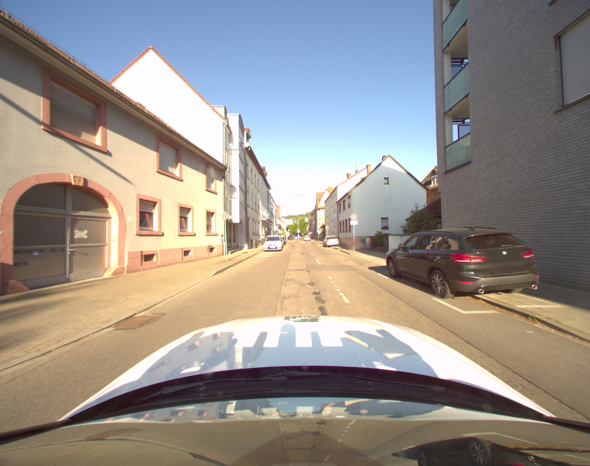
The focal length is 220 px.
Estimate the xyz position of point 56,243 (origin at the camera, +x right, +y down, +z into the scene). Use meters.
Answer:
(-7.60, 0.36, 6.91)

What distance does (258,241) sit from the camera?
104ft

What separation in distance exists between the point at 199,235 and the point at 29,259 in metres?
7.67

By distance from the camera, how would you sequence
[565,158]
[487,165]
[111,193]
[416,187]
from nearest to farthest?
1. [565,158]
2. [487,165]
3. [111,193]
4. [416,187]

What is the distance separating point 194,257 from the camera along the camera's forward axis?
1313 centimetres

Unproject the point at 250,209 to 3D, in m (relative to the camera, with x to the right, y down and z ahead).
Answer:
(-5.90, -2.64, 26.49)

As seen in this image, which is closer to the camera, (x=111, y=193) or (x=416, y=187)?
(x=111, y=193)

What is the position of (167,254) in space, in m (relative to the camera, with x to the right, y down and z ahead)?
(-6.60, 1.15, 11.10)

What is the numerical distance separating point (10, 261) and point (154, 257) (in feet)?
15.3

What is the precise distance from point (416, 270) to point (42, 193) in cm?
1128

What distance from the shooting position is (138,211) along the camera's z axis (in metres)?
9.57

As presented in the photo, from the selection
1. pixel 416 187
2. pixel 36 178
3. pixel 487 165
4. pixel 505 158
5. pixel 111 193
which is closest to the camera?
pixel 36 178

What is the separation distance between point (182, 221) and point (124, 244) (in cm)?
439

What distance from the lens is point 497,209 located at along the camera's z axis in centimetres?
750

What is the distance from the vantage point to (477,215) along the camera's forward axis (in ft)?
27.2

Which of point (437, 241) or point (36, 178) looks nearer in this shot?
point (437, 241)

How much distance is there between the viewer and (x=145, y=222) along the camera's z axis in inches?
417

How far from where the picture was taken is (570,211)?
5503 millimetres

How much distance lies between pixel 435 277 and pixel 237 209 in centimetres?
1660

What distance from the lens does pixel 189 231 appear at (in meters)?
12.9

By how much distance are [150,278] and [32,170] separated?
169 inches

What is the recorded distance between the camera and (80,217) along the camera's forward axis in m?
7.60

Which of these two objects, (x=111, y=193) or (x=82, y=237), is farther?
(x=111, y=193)
